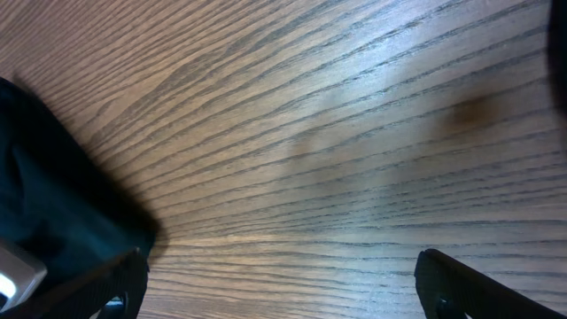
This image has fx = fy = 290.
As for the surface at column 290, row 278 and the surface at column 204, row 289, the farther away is the surface at column 204, row 289.
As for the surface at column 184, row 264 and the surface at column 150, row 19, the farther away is the surface at column 184, row 264.
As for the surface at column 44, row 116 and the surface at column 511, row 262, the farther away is the surface at column 44, row 116.
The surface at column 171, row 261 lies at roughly two hundred forty millimetres from the camera.
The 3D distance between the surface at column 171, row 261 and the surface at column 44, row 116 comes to one hundred seventy-four millimetres.
